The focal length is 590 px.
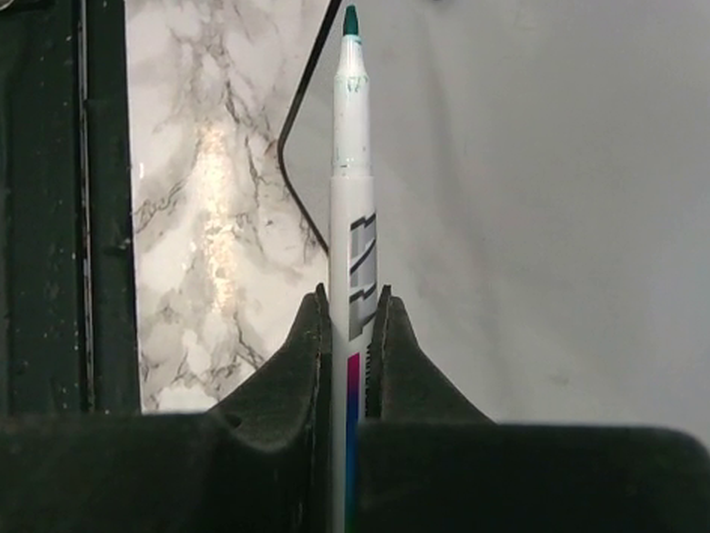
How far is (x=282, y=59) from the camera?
38.8 cm

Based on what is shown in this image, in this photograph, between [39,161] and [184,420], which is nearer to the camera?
[184,420]

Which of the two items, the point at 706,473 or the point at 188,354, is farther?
the point at 188,354

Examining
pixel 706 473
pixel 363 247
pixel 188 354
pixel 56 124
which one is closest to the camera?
pixel 706 473

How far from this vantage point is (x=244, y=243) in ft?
1.23

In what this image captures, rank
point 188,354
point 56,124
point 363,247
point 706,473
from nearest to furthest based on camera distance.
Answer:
point 706,473
point 363,247
point 188,354
point 56,124

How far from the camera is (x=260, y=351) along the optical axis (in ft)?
1.19

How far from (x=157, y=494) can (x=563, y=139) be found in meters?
0.17

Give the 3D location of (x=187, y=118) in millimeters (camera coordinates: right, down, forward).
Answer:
(-109, -97, 386)

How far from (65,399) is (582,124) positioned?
0.34 meters

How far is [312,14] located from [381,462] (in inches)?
15.80

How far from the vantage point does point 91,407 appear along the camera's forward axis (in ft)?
1.21

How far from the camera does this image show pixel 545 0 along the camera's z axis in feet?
0.53

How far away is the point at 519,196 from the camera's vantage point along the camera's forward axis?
19.8 centimetres

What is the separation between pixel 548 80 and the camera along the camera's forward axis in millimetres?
171

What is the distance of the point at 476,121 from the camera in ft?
0.66

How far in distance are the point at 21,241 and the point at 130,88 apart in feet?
0.39

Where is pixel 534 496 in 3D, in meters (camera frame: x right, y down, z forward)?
(0.010, 0.013, 0.032)

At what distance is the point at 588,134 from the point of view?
16.6 cm

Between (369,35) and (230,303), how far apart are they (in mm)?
196

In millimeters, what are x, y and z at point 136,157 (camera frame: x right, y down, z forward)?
(-141, -71, 385)

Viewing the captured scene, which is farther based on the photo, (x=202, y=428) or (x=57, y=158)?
(x=57, y=158)

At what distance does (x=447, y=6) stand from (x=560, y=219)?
8.1 centimetres
